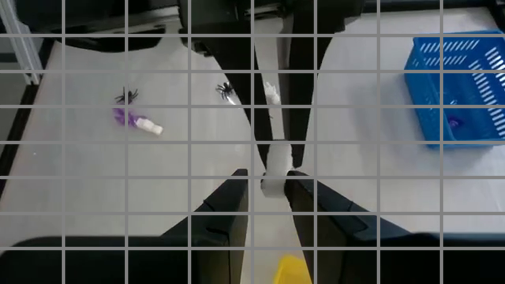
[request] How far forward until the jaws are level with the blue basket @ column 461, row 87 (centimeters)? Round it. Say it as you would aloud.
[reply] twenty-seven centimetres
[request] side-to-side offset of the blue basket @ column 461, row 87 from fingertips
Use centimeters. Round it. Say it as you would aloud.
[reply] right twenty-nine centimetres
